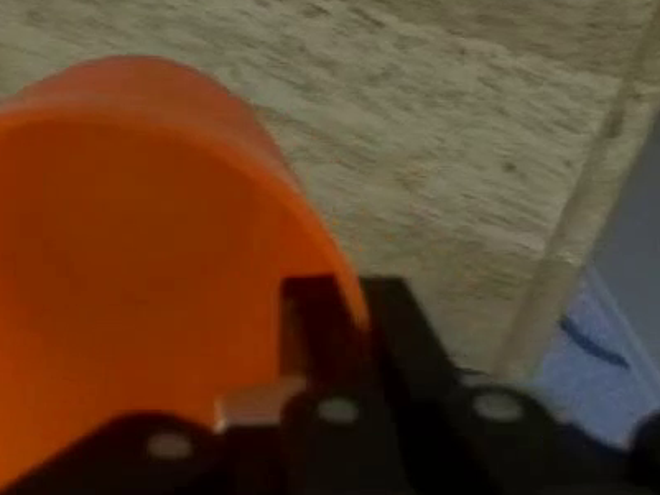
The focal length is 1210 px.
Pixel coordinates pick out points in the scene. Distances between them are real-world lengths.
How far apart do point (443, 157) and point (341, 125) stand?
0.034 meters

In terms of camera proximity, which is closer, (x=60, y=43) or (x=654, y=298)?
(x=60, y=43)

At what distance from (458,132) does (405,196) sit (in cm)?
2.7

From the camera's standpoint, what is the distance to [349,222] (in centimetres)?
39.8

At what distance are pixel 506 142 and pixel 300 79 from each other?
0.067 metres

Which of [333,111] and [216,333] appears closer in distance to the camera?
[216,333]

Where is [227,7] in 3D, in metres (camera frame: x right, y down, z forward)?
(-0.031, -0.072, 0.361)

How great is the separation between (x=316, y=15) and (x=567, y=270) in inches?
4.75

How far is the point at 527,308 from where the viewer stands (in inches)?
16.51

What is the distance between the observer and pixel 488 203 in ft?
1.303

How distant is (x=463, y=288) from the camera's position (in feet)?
1.352

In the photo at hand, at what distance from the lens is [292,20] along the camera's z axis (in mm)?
365

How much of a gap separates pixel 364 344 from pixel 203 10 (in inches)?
9.05

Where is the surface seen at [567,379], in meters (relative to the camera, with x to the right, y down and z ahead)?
(0.274, 0.156, 1.505)

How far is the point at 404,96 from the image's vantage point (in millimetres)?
378

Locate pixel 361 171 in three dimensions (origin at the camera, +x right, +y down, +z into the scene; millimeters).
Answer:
(9, -24, 390)

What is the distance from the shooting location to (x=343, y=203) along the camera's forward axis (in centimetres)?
39.5

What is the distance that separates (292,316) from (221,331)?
0.061 meters

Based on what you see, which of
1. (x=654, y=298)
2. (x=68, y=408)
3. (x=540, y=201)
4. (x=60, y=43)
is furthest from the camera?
(x=654, y=298)

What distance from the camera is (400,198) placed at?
395 millimetres

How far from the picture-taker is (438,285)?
41.2cm

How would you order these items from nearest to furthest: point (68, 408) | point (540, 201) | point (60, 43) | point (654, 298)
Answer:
point (68, 408) < point (60, 43) < point (540, 201) < point (654, 298)

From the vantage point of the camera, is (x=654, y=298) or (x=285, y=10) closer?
(x=285, y=10)
